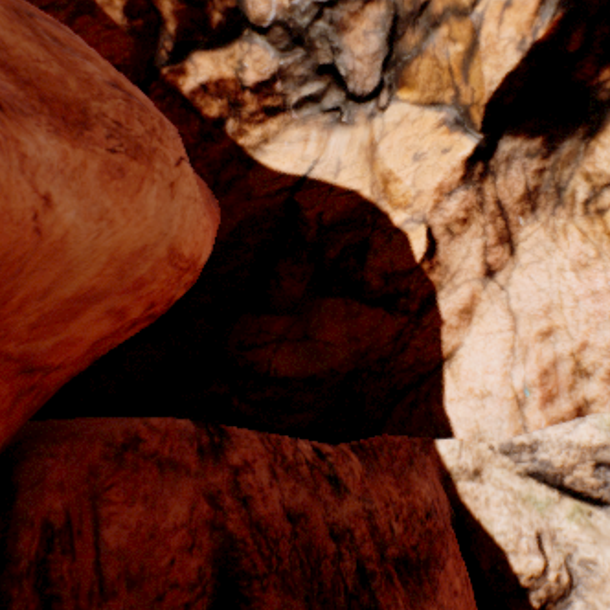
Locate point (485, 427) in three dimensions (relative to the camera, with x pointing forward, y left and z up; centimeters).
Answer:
(1165, -368, -242)

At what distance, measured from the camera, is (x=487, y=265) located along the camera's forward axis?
13.3 m

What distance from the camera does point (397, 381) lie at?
12.1 m

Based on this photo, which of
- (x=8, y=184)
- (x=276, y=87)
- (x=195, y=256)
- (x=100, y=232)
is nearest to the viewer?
(x=8, y=184)

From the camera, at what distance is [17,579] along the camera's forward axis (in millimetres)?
6974

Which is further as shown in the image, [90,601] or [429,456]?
[429,456]

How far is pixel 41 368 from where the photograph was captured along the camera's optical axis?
661 centimetres

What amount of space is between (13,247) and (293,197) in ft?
33.3

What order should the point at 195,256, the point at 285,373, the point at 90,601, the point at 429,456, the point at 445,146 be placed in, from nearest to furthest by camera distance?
the point at 90,601
the point at 195,256
the point at 429,456
the point at 285,373
the point at 445,146

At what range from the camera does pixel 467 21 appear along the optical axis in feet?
40.7

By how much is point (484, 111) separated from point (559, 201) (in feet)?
9.75

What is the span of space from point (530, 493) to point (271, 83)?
39.3ft

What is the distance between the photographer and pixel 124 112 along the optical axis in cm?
652

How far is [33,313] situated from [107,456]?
10.5 feet

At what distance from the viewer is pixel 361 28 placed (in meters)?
14.6

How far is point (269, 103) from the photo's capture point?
15.8 meters

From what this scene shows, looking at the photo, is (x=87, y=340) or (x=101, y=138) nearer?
(x=101, y=138)

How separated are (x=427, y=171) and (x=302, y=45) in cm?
561

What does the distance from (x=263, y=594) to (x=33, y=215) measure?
5071mm

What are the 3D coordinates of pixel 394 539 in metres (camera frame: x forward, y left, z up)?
(8.35, -1.29, -3.22)

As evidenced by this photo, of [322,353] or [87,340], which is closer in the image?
[87,340]

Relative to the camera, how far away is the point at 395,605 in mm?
7661

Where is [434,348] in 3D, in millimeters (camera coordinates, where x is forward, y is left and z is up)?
(12165, -2759, -871)
